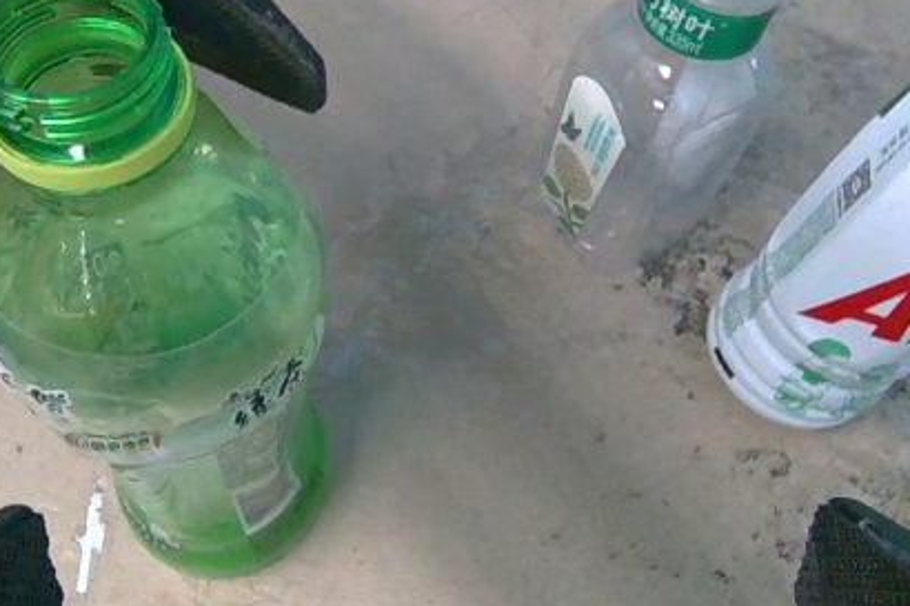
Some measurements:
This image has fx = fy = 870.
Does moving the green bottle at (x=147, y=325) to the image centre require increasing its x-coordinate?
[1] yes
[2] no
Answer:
[1]
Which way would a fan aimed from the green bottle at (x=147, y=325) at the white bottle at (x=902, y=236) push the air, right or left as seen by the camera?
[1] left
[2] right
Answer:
[2]
